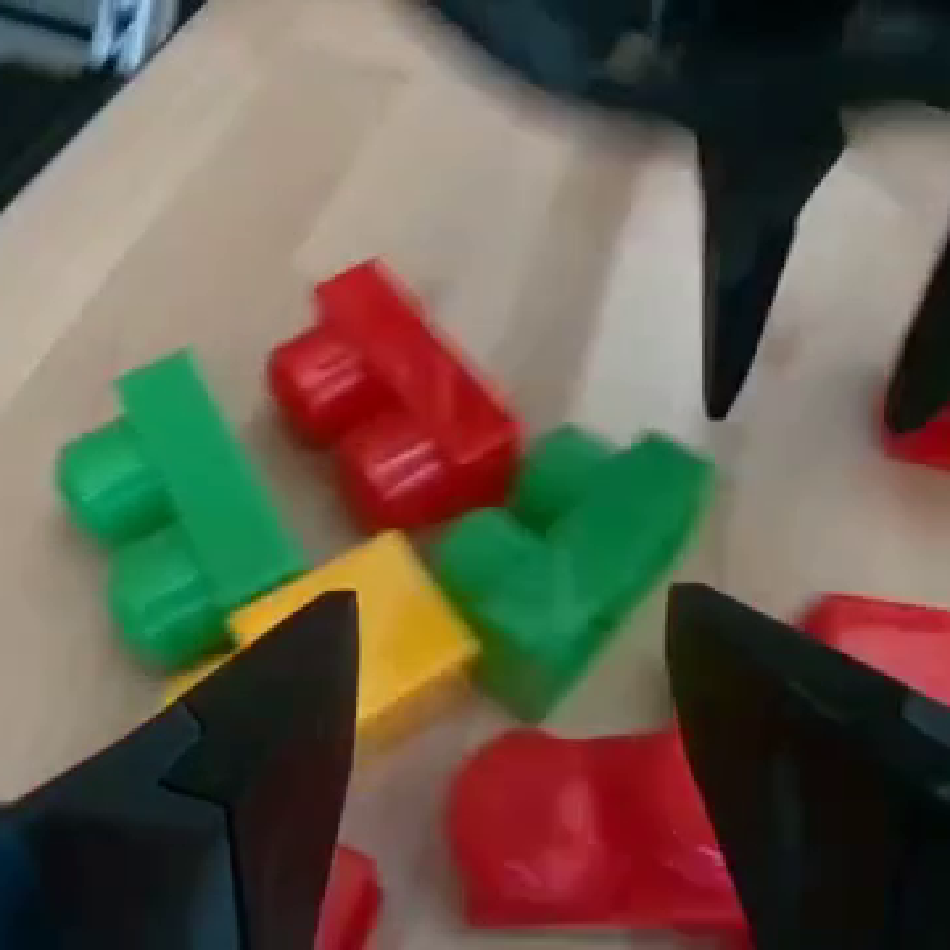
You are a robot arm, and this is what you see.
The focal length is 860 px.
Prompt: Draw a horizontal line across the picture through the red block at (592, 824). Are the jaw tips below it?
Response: No.

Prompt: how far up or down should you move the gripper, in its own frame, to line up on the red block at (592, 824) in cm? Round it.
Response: 5 cm down in the wrist view.

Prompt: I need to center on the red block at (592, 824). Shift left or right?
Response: Right, no doubt.

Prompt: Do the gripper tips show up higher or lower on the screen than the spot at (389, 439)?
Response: In the picture, the gripper tips appear lower than the spot at (389, 439).

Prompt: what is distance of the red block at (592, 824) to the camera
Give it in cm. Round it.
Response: 14 cm from the camera.

